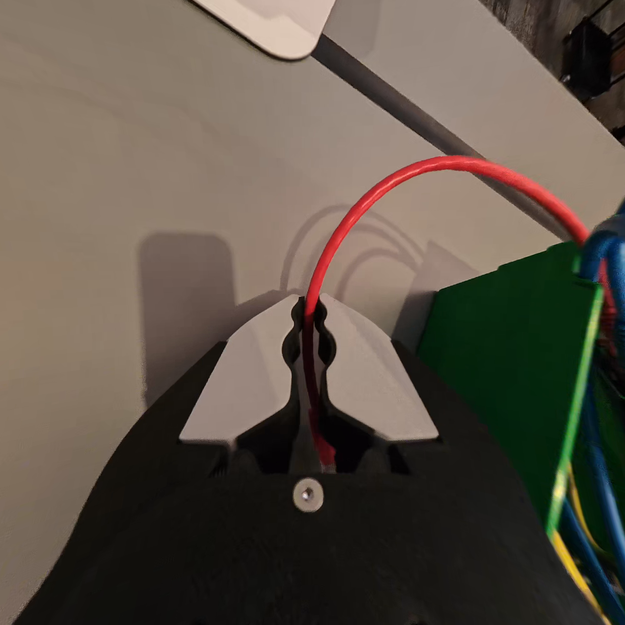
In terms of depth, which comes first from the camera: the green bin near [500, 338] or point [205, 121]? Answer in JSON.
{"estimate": "green bin near [500, 338]"}
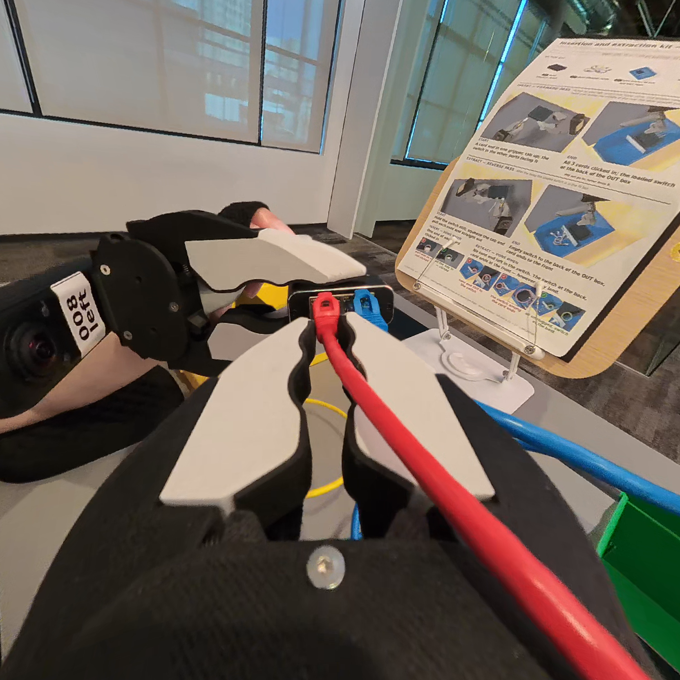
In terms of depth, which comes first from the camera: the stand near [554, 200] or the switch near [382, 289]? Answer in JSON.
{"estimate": "switch"}
